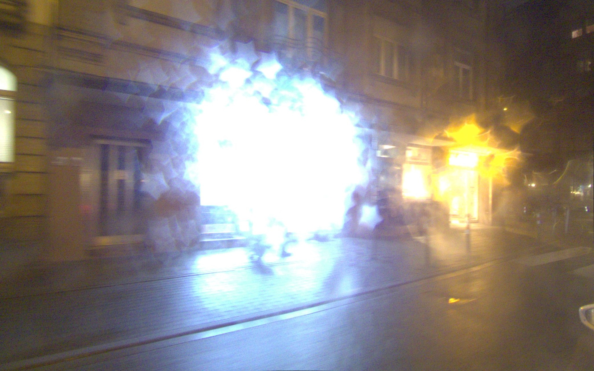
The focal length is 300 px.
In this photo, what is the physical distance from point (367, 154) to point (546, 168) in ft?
100

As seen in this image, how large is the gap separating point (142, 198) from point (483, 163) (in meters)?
13.4

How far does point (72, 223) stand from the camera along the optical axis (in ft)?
19.2

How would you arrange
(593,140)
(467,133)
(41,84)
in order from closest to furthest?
(41,84)
(467,133)
(593,140)

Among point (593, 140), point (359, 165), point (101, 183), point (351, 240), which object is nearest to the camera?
point (101, 183)

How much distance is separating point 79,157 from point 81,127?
0.58 m

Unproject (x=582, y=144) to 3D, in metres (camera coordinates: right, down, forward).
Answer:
(26.07, -3.84, 28.01)

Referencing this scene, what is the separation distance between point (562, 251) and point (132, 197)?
33.4 feet

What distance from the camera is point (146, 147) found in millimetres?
6884

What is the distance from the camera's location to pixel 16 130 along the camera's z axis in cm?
554

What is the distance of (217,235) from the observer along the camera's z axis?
7.96 m

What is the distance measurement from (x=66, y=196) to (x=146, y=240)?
170 cm

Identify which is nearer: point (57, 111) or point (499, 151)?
point (57, 111)

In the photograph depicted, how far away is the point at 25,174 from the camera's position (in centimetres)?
561

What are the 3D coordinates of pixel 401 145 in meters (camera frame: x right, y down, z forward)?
(3.50, -1.39, 10.42)

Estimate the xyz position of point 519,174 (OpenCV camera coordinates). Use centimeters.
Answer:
(2009, -119, 2779)

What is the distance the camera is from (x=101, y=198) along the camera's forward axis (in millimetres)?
6484

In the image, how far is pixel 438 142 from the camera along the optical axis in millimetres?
10764

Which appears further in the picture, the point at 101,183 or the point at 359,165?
the point at 359,165

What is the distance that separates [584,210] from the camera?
74.8ft

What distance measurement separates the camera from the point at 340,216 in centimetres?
944

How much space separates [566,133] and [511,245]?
29353mm

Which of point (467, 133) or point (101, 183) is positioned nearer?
point (101, 183)
